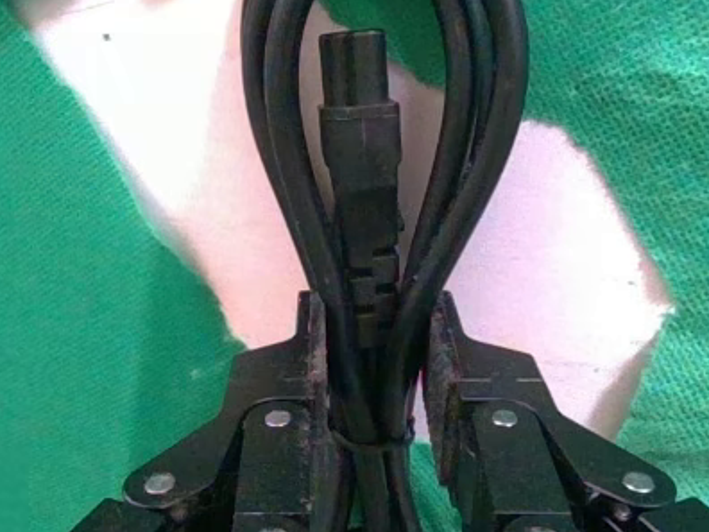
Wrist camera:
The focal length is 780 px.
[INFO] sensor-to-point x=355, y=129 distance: 14.6 cm
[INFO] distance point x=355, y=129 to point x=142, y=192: 6.4 cm
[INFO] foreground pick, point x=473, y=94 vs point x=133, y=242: point x=473, y=94
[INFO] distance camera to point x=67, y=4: 17.4 cm
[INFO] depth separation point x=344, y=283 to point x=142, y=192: 3.1 cm
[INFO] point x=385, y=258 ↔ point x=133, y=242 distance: 6.9 cm
